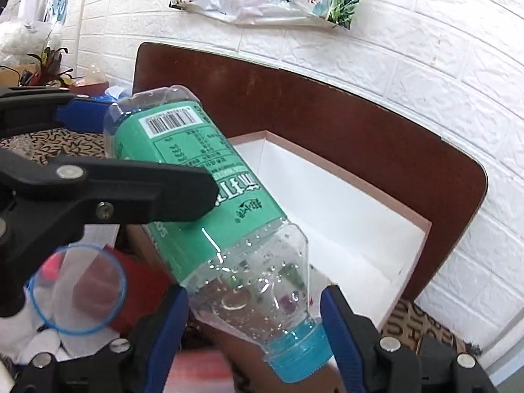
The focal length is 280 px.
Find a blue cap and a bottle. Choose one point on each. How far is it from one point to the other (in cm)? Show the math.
Blue cap: at (302, 351), depth ≈ 11.2 cm
Bottle: at (239, 261), depth ≈ 10.8 cm
Gap across the image ≈ 4.9 cm
Depth gap = 11.2 - 10.8 = 0.4 cm
Straight-line distance = sqrt(gap across the image^2 + depth gap^2) = sqrt(4.9^2 + 0.4^2) = 4.9 cm
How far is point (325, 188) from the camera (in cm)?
39.7
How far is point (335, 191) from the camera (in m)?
0.386
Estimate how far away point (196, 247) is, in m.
0.110
